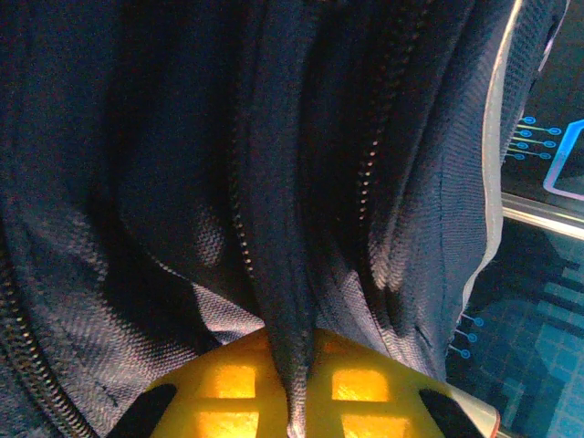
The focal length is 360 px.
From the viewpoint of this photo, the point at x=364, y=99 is 7.0 cm away.
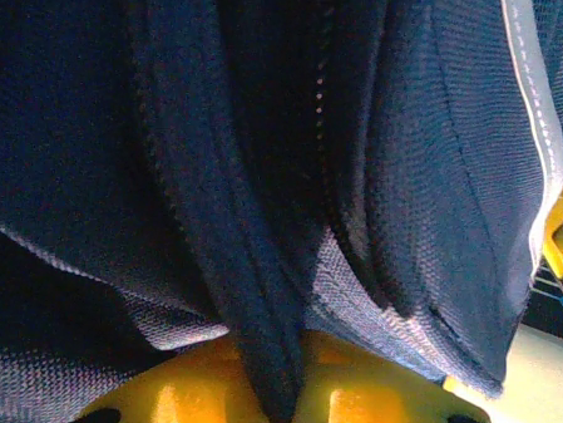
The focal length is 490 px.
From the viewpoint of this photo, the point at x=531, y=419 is 58.6 cm away.
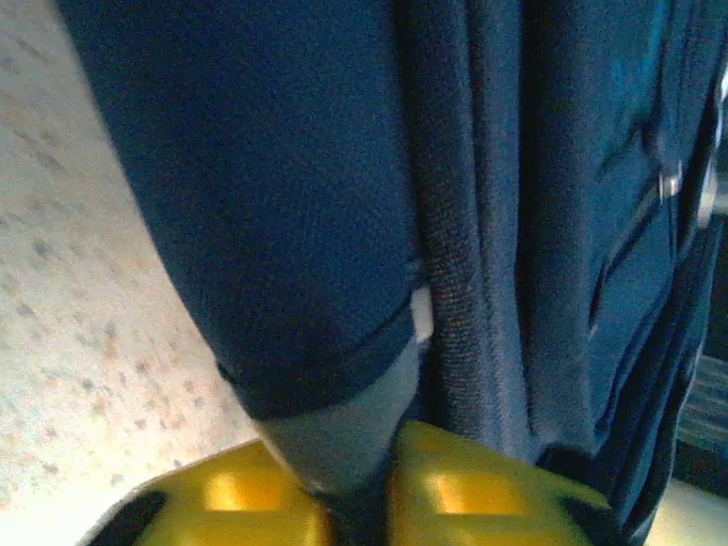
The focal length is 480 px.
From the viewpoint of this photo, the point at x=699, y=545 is 52.9 cm away.
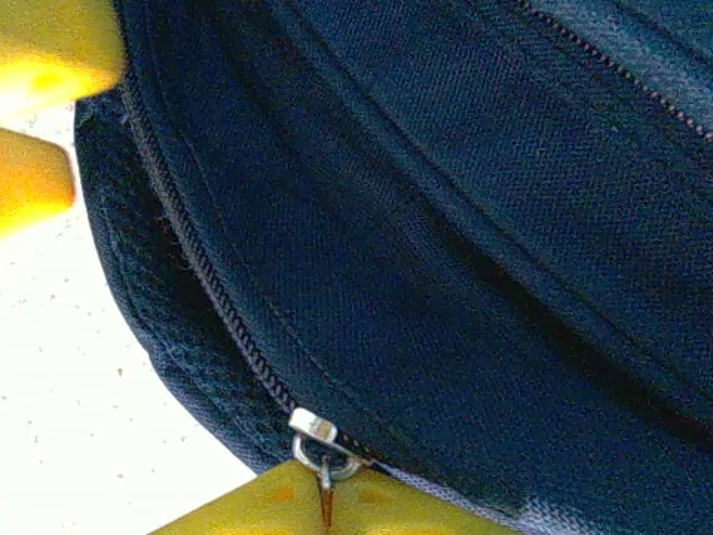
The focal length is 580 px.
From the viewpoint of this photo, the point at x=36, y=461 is 20.5 cm away.
